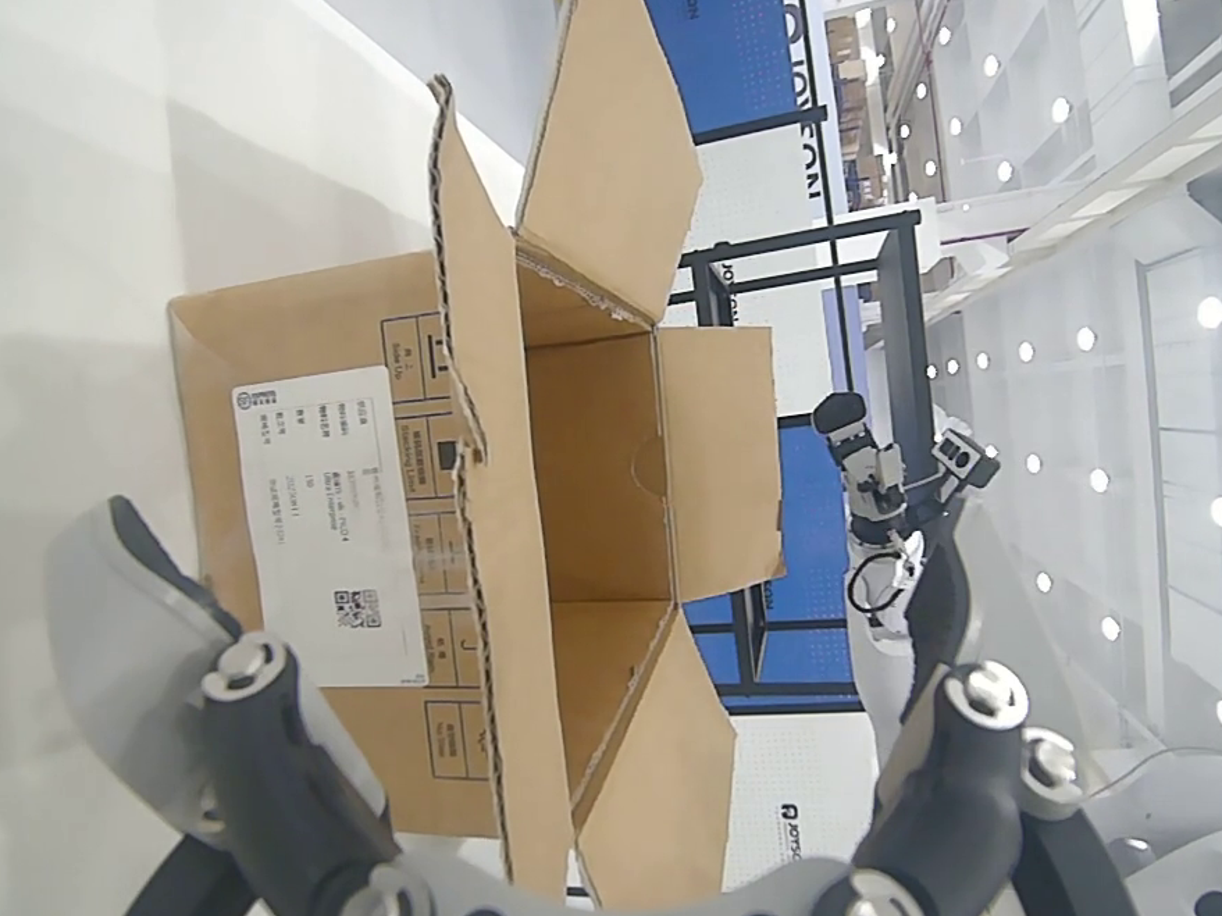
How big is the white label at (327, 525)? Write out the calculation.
True size ≈ 12.7 cm
Endpoints: (308, 376), (349, 685)
Size in pixels = sqrt((349 - 308)^2 + (685 - 376)^2) = 312 px
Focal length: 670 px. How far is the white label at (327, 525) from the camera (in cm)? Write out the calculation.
Depth = focal length * true size / size in pixels = 670 * 12.7 / 312 = 27.3 cm
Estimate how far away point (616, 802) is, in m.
0.29
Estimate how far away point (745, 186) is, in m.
3.16
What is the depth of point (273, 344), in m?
0.26
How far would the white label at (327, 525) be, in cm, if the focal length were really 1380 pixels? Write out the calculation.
Depth = focal length * true size / size in pixels = 1380 * 12.7 / 312 = 56.2 cm
